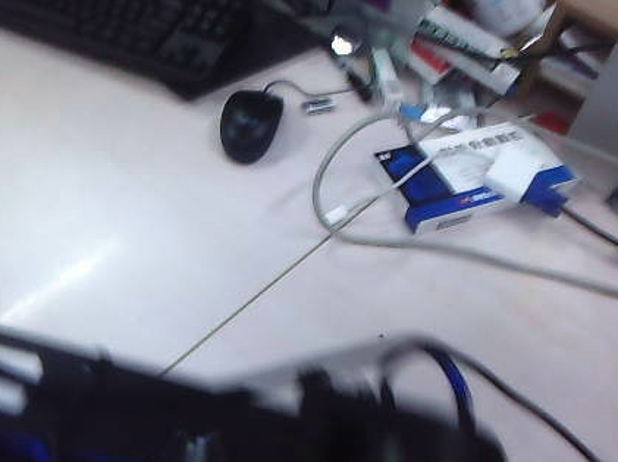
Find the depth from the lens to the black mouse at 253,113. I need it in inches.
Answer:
27.1 inches
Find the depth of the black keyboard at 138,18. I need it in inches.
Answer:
30.5 inches
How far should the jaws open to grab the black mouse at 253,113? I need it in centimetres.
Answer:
5.6 centimetres
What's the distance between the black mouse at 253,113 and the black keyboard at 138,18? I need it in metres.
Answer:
0.198 metres
